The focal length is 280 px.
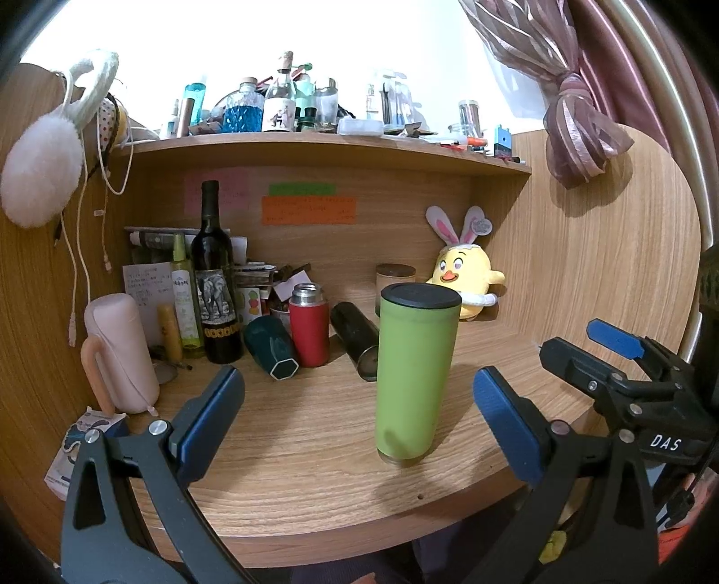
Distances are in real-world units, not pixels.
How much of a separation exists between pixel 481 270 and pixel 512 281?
0.277ft

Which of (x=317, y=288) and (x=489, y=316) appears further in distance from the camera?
(x=489, y=316)

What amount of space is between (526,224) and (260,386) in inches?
23.31

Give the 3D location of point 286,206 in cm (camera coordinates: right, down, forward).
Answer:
(-15.6, -18.5, 55.8)

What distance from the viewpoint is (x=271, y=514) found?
6.95 inches

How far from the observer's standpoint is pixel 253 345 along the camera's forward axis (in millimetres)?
395

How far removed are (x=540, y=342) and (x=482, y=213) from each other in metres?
0.343

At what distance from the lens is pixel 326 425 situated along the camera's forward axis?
0.998 ft

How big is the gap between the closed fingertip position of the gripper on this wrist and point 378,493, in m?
0.173

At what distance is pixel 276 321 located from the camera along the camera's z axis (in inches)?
16.74

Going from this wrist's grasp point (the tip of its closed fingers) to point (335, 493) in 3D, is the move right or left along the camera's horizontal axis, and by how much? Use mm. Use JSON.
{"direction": "left", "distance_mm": 23}

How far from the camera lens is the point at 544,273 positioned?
0.468 meters

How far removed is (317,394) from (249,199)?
0.417m

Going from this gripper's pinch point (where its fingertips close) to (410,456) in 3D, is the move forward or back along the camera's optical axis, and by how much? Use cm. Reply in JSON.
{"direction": "forward", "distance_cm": 10.3}

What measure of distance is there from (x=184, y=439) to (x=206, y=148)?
0.399 metres

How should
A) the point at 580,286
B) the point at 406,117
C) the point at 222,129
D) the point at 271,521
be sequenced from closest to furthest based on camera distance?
the point at 271,521, the point at 222,129, the point at 580,286, the point at 406,117

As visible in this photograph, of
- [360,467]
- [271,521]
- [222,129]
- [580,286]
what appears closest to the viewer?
[271,521]

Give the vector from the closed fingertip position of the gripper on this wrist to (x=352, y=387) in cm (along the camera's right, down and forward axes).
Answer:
(-1.0, 10.1, 25.3)

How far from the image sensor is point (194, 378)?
364mm

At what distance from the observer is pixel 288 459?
246 mm

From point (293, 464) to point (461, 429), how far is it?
0.655 ft

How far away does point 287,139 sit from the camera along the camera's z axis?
328mm

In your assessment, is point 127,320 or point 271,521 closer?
point 271,521

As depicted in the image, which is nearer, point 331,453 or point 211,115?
point 331,453

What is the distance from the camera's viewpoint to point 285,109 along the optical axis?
33.7cm

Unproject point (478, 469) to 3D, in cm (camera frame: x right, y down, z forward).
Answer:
(12.6, 18.5, 22.8)

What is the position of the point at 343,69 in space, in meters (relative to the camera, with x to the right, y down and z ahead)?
(-0.038, -0.527, 0.495)
